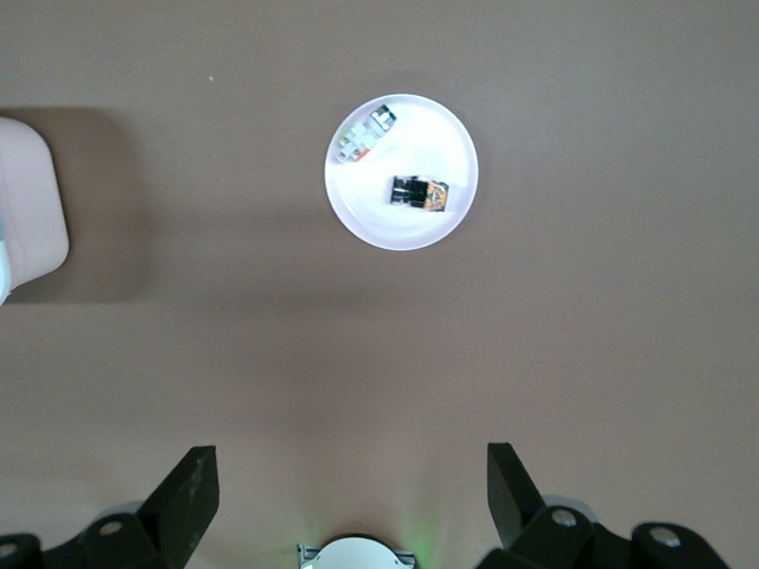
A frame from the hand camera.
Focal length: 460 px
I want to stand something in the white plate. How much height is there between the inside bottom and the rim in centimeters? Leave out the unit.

1.4

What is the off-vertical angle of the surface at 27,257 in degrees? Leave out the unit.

11

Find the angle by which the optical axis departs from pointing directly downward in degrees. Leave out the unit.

16

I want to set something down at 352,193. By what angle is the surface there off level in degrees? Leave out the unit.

20

